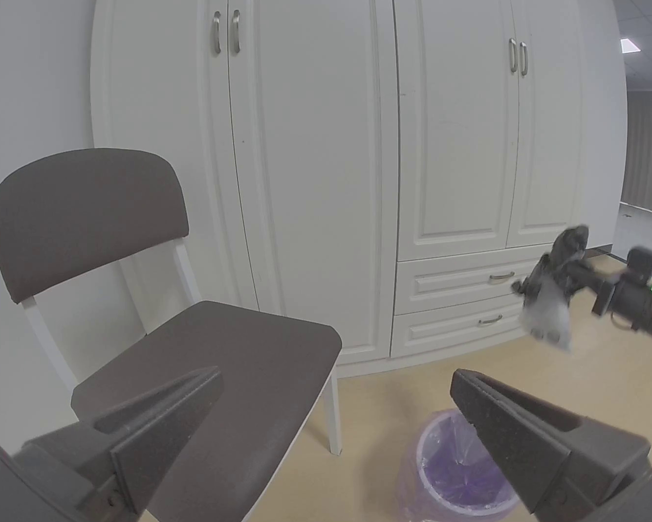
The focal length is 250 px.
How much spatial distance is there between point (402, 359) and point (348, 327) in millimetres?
270

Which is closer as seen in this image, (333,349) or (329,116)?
(333,349)

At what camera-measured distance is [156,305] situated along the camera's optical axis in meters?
0.671

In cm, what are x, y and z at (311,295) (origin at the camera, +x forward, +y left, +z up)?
(71.4, 4.1, -9.7)

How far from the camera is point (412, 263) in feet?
2.322

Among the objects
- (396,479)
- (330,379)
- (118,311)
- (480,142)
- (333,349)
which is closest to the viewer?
(333,349)

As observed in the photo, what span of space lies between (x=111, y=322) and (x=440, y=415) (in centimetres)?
107.3

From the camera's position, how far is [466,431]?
1.403ft

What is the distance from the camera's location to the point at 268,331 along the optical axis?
0.463 m

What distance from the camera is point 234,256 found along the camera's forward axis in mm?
647

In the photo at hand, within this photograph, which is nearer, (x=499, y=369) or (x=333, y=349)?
(x=333, y=349)

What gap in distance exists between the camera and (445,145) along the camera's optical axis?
0.585 metres

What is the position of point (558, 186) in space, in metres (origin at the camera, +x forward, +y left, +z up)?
(0.661, -0.815, 0.253)

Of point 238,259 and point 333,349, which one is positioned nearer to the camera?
point 333,349

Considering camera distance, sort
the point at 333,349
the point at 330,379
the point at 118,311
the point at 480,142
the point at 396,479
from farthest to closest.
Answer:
1. the point at 118,311
2. the point at 480,142
3. the point at 396,479
4. the point at 330,379
5. the point at 333,349

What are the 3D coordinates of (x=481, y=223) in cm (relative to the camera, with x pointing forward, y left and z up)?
(68.3, -46.9, 10.9)

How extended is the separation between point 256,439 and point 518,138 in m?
0.936

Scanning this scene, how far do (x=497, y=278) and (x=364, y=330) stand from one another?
483 mm

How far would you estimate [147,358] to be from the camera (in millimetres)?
389

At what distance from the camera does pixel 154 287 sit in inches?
25.58

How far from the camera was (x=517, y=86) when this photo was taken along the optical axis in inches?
20.67

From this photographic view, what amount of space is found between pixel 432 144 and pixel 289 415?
659 millimetres

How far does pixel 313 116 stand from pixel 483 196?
527mm
